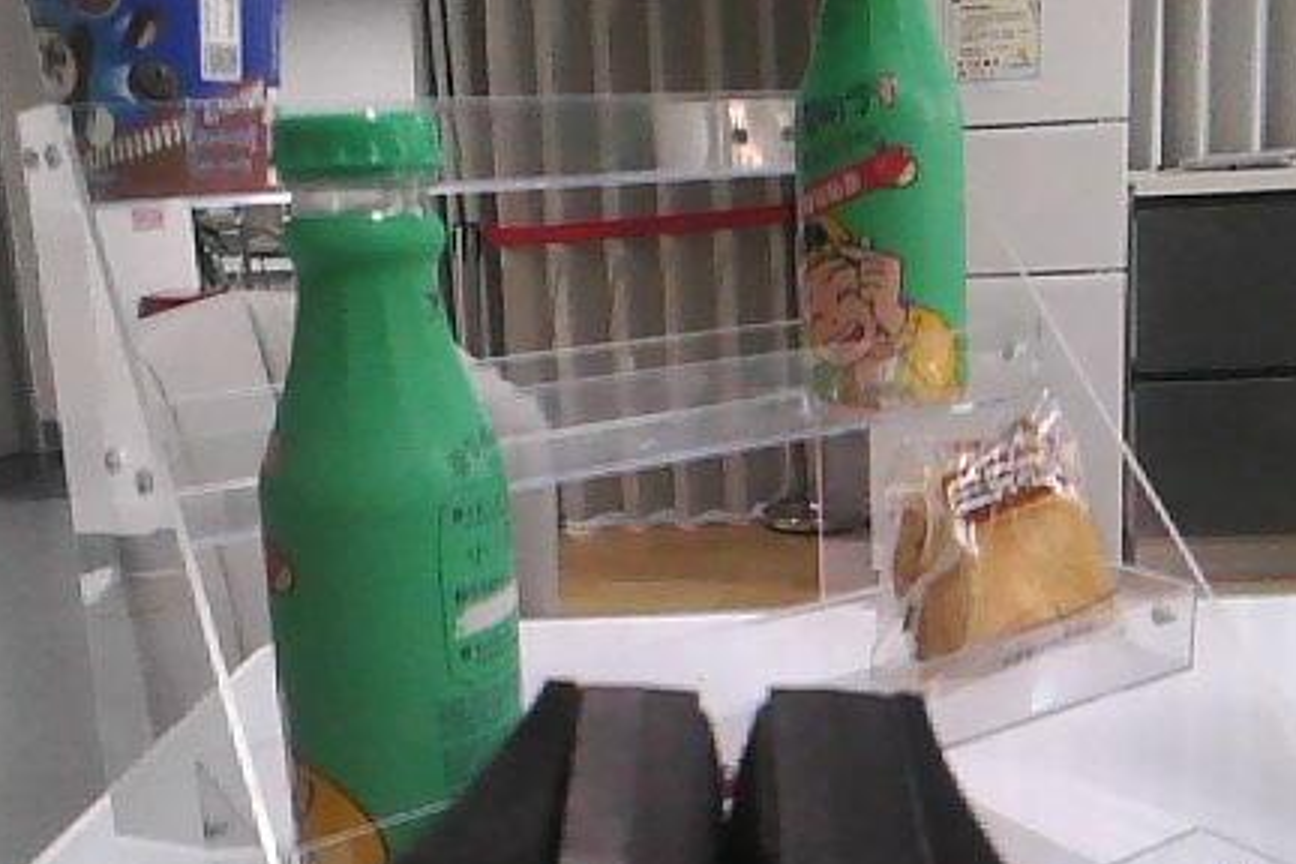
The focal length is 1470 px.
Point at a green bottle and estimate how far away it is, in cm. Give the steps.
Pixel: (382, 481)
Edges: (263, 511), (505, 487)
Apparent size = sqrt((505 - 263)^2 + (511 - 487)^2) = 243 px
Actual size ≈ 6.1 cm
Distance = focal length * actual size / apparent size = 1470 * 6.1 / 243 = 36.9 cm
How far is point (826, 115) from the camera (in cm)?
54.0
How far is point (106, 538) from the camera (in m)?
0.511
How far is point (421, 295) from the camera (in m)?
0.379
